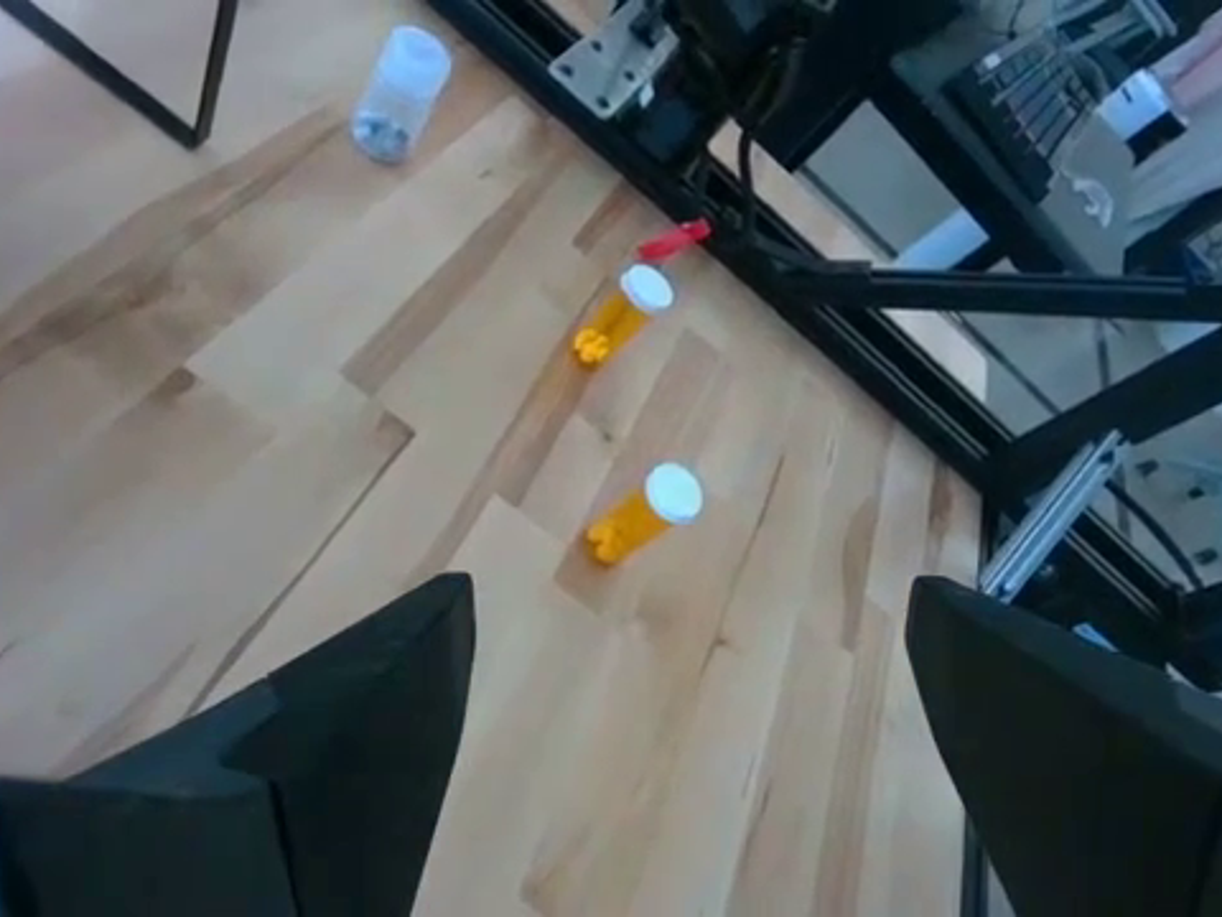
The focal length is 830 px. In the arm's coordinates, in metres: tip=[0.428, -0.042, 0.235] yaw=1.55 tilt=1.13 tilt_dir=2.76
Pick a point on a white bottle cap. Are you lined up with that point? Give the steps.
White bottle cap: pixel (413, 64)
Going straight down, the gripper lands at: (230, 887)
Offset right in the picture ≈ -0.031 m (measured parallel to the ground, though from here the point appears right of the landing spot)
Offset up in the picture ≈ 0.344 m
Picture right, in the arm's axes = (cos(yaw), sin(yaw)) = (cos(1.55), sin(1.55)) = (0.021, 1.000)
Picture up, in the arm's axes = (-sin(yaw), cos(yaw)) = (-1.000, 0.021)
Move = offset right × picture right + offset up × picture up = -0.031 × (0.021, 1.000) + 0.344 × (-1.000, 0.021) = (-0.345, -0.024) m
Goal = tip + move = (0.428, -0.042) + (-0.345, -0.024) = (0.083, -0.066) m
Length of the move = √((-0.345)² + (-0.024)²) = 0.346 m
Lined up (within 0.02 m)? 0.346 ≥ 0.02, so no
